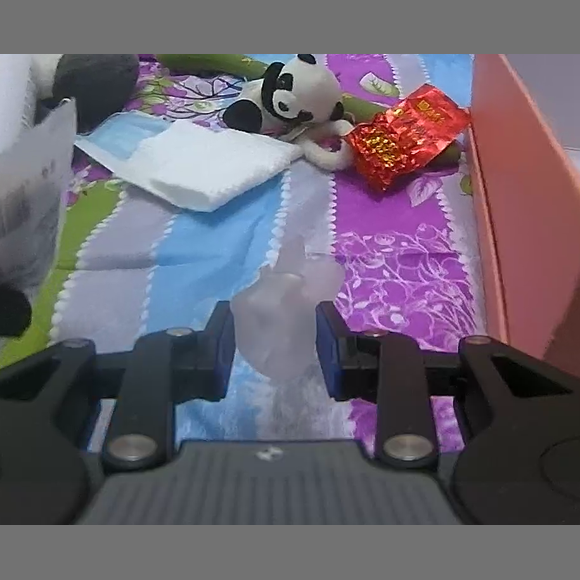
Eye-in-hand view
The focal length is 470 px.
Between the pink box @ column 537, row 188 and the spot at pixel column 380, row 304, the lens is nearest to the pink box @ column 537, row 188.
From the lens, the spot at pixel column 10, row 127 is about 310 mm away.
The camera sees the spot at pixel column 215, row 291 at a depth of 263 mm.
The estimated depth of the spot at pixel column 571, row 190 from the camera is 121 mm.
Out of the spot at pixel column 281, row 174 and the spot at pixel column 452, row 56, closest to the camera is the spot at pixel column 281, row 174.
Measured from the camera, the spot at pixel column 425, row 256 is 271 mm away.
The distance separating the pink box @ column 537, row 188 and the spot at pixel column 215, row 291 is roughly 175 mm.
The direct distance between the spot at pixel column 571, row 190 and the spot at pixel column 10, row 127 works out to 373 mm.
